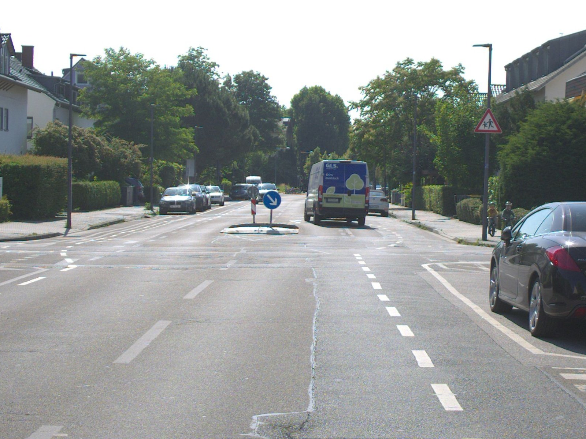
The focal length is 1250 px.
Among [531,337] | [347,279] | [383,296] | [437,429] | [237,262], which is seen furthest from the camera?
[237,262]

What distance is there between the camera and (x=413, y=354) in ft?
36.4

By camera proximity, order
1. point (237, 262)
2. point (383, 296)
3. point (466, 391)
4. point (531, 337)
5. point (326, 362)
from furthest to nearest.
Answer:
point (237, 262) → point (383, 296) → point (531, 337) → point (326, 362) → point (466, 391)

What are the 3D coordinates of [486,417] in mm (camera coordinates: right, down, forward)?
(1251, 1270, 8087)

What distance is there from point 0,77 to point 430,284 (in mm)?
50978

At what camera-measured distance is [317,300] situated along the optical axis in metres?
16.1

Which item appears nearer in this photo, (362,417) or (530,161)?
(362,417)

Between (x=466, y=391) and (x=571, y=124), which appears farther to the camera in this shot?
(x=571, y=124)

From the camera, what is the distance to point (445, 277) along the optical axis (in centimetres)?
2088

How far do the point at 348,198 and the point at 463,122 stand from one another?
59.4 feet

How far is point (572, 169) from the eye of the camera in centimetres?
4361

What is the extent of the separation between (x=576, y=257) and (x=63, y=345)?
5.01 metres

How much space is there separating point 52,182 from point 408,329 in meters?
36.5

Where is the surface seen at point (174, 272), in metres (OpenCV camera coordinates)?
(-2.00, 0.89, 21.20)

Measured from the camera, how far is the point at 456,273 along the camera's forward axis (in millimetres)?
22063

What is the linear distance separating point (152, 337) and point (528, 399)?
14.4 feet

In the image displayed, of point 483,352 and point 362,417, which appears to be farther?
point 483,352

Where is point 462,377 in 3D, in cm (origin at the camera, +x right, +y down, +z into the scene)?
(133, 123, 984)

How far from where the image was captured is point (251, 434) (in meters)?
7.56

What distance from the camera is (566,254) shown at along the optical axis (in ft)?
40.8

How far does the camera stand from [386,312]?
1466 centimetres

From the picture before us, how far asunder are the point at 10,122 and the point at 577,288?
59.5m

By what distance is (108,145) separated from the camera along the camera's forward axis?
76.1 meters
